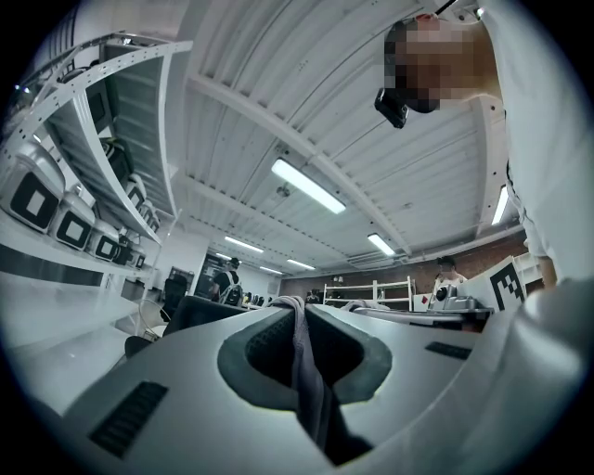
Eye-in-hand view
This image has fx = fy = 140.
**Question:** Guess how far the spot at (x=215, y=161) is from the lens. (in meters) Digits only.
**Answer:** 1.949

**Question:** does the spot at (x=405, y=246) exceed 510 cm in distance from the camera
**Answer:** No.

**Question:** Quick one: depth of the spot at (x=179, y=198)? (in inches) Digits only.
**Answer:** 113.4

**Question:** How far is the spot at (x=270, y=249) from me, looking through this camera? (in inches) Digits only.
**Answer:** 183.8

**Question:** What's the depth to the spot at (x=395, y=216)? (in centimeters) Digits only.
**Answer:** 245.2

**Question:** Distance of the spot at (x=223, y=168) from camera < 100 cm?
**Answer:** No.

